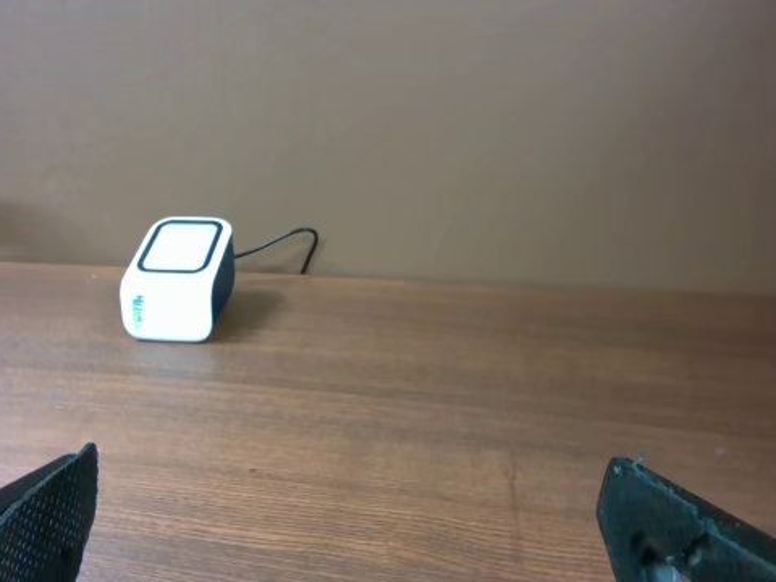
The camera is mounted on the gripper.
What's the white barcode scanner at pixel 178,280's width in inches? Return JSON.
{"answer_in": 4.1}
